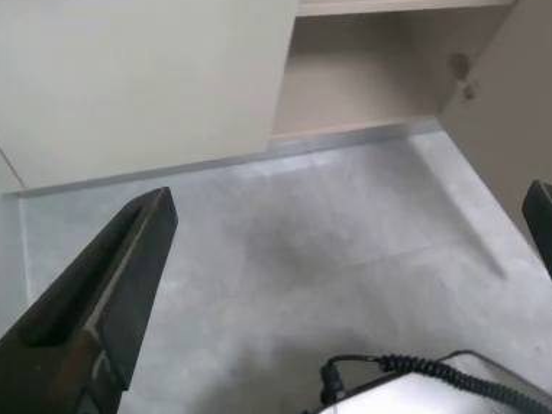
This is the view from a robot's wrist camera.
Input: How much larger is the depth of point <147, 378> than that of point <35, 136>? I need it in centimeters. Answer in a sentence.
Output: I'd say 10.3 cm.
Input: Camera distance of point <344, 144>? I need it in centimeters. Tell me briefly.
Output: About 103.4 cm from the camera.
Input: Any idea how far point <35, 136> is from point <306, 52>? I need it in centimeters. Tell me briefly.
Output: Roughly 53.2 cm in a straight line.
Input: Check which of point <90, 36> and point <306, 52> is farther from the camera. Answer in a sentence.
Output: Point <306, 52>, it's more distant.
Input: How far is it from point <147, 378> over to point <77, 242>? I need it in centimeters. Tell me briefly.
Output: About 26.9 cm.
Input: From the camera, how far is point <360, 93>? I need it in centimeters. Answer in a sentence.
Output: It's roughly 94.2 cm from the lens.
